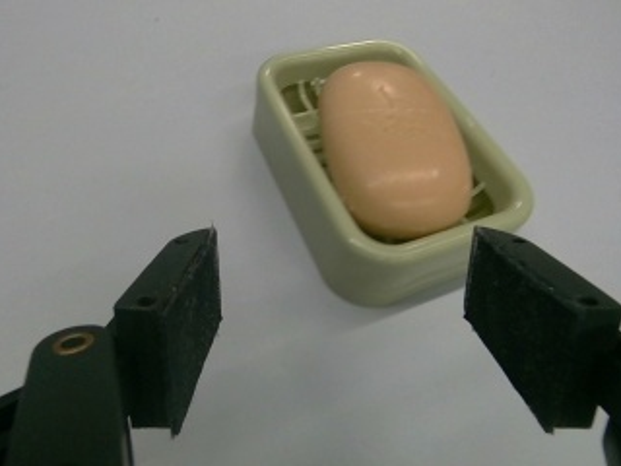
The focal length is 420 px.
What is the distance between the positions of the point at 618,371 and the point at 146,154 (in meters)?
0.189

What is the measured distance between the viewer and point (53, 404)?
0.052 meters

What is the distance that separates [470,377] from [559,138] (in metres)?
0.156

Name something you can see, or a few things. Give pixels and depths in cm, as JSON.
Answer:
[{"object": "soap dish", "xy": [385, 266], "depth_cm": 14.6}]

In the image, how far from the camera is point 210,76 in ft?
0.762

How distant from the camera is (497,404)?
15.0 cm

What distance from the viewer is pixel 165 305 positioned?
67 mm

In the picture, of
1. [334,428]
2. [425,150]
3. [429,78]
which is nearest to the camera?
[334,428]

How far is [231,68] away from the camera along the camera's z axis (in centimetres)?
23.8

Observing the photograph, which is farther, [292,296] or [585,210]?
[585,210]

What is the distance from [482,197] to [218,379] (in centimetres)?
12.7

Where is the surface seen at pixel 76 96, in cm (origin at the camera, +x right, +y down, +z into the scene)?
(-12.1, -7.1, 21.1)

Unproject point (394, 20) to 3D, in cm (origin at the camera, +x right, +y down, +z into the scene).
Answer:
(5.8, -14.5, 28.7)

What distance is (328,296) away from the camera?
166 millimetres

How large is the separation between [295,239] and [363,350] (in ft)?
0.175

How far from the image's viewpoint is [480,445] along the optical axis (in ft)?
0.464

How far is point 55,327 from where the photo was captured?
14.5cm

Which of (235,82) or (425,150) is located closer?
(425,150)
